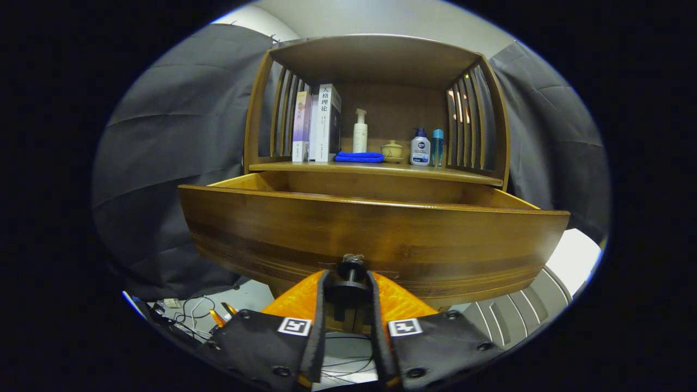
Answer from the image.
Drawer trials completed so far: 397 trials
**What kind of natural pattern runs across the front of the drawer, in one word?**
Woodgrain

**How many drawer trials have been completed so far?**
397 trials

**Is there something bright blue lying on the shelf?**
Yes, there is.

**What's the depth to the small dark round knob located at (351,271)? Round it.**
Close to 14 centimetres.

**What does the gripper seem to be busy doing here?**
It seems to be opening or closing a wooden drawer by its knob.

